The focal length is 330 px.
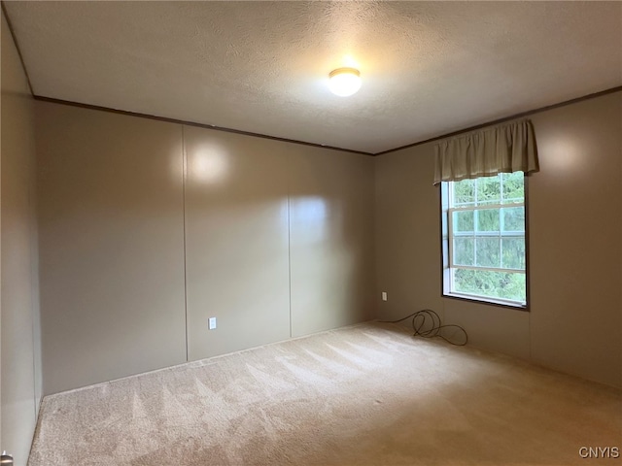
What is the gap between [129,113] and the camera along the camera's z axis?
3051 millimetres

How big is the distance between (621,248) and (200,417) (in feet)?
11.6

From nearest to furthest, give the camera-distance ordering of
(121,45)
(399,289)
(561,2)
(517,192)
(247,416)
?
1. (561,2)
2. (121,45)
3. (247,416)
4. (517,192)
5. (399,289)

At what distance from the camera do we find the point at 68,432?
7.22 ft

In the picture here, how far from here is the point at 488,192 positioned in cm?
368

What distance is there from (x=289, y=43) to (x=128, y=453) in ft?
8.72

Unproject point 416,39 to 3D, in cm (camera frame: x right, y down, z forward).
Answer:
(63, -116, 197)

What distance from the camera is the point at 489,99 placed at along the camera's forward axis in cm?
291

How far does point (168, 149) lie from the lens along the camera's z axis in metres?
3.25

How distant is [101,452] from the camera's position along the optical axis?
2.00m

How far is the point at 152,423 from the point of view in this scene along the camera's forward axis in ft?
7.50

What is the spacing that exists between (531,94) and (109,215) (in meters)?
3.81

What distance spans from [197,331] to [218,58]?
255 cm

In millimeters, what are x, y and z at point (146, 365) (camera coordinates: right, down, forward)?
(-1555, 1252, 3127)

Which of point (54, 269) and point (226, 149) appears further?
point (226, 149)

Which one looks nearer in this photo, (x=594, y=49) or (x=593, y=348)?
(x=594, y=49)

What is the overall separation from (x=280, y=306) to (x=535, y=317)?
8.70ft

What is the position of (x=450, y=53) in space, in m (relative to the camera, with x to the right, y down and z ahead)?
(0.90, -1.16, 2.14)

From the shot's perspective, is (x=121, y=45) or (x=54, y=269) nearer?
(x=121, y=45)

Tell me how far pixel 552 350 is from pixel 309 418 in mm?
2394

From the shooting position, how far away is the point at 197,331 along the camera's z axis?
3.41m

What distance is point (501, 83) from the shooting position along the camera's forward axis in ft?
8.48

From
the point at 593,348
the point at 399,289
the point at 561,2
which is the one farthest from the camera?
the point at 399,289
